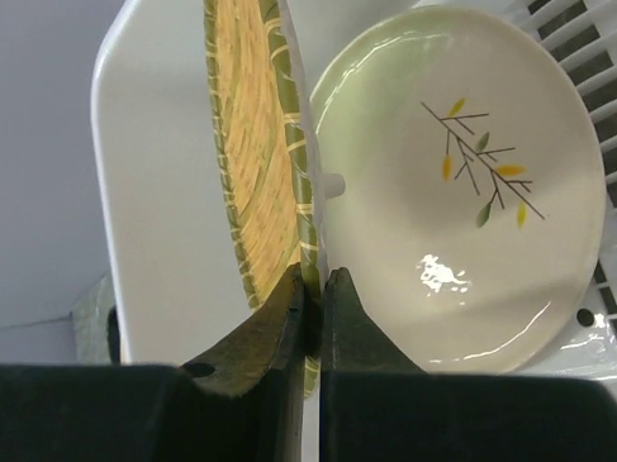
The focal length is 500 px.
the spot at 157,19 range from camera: 27cm.
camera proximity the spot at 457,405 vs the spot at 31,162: The spot at 457,405.
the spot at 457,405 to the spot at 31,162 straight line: 50cm.
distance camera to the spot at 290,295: 12cm.
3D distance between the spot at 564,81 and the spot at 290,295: 17cm.
